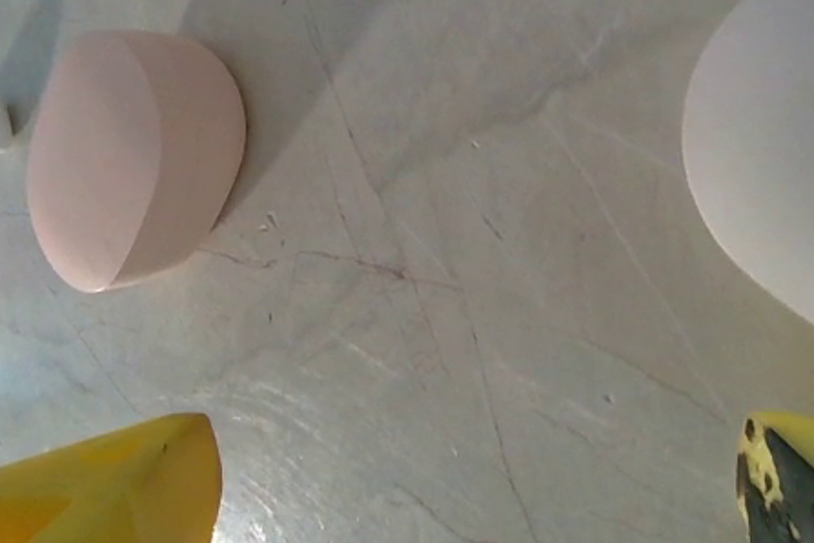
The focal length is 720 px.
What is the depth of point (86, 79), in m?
0.14
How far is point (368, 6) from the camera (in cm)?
13.2
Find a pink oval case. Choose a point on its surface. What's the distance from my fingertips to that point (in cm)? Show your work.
Where the fingertips would meet: pixel (476, 451), depth: about 9.3 cm
Pink oval case: pixel (137, 179), depth: about 13.8 cm
Ahead = object depth - fingertip depth = 13.8 - 9.3 = 4.5 cm
Right of the fingertips: about -6.5 cm
Down from the fingertips: about -3.5 cm
Distance = sqrt(ahead^2 + right^2 + down^2) = sqrt(4.5^2 + (-6.5)^2 + (-3.5)^2) = 8.6 cm
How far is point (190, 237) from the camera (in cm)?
15.6
